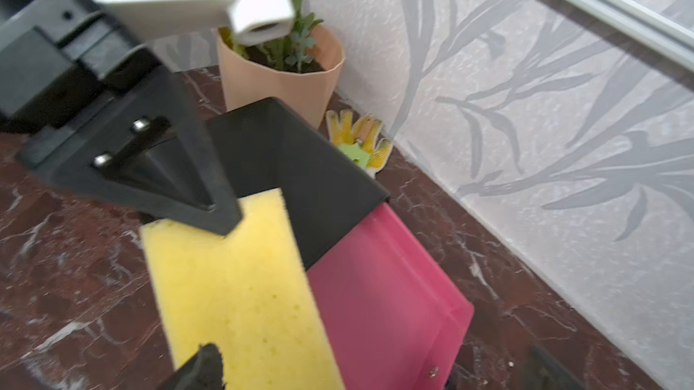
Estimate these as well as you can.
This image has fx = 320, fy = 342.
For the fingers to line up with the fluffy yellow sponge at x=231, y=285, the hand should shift 2.7 inches left.
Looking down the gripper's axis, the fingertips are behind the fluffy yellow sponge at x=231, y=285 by 2.2 inches.
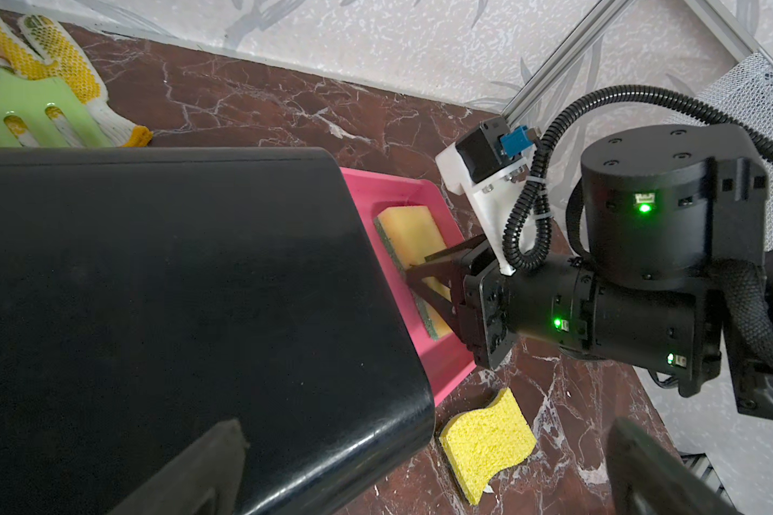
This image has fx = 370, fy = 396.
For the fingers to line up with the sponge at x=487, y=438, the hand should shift 2.8 inches right.
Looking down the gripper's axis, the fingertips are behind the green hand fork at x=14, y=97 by 10.2 inches.
